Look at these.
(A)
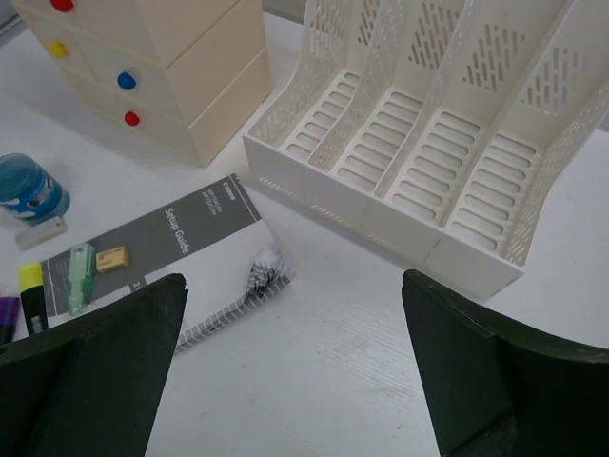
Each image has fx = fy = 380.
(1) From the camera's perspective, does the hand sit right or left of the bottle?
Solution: Right
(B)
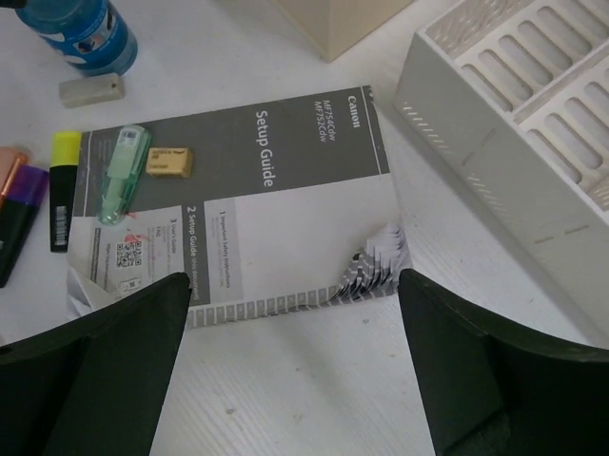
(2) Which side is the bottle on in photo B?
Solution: Left
